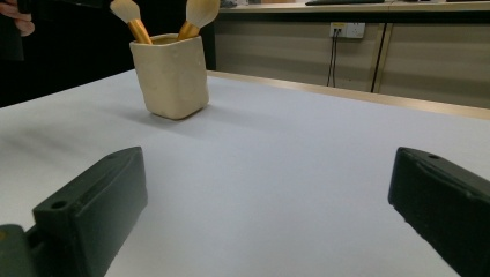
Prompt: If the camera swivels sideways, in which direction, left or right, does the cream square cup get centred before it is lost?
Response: left

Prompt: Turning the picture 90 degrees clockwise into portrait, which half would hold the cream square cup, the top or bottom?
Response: top

